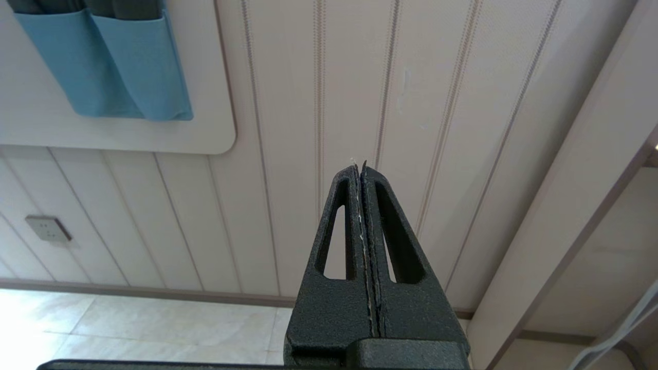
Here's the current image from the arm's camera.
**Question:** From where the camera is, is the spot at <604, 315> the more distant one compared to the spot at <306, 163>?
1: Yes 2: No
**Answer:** 1

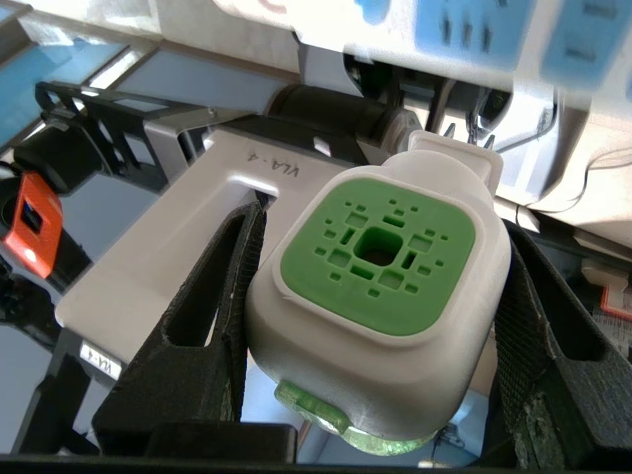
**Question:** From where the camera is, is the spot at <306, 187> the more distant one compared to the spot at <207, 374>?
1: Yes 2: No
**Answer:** 1

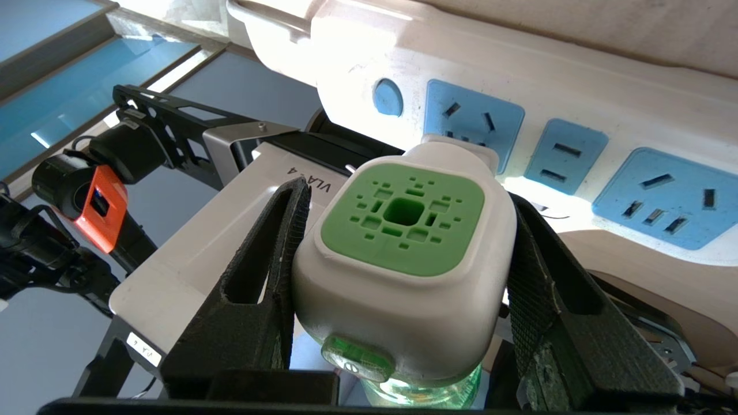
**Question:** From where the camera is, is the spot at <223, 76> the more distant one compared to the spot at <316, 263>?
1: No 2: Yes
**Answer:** 2

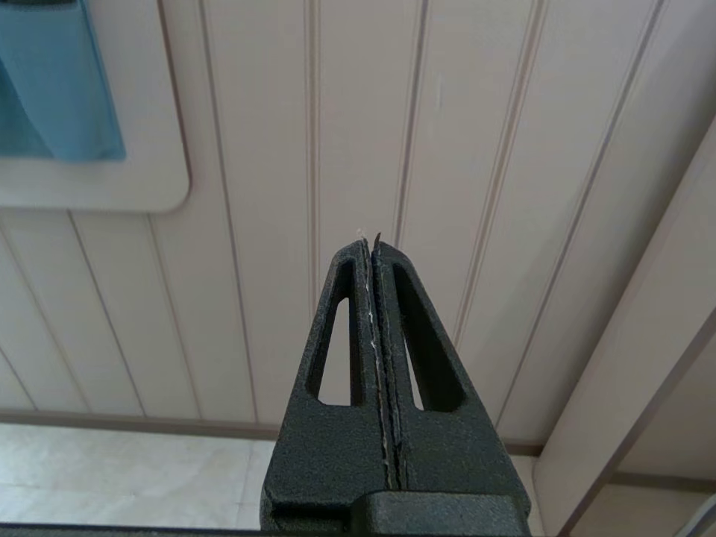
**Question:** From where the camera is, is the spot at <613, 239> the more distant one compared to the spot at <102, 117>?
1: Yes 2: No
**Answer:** 1

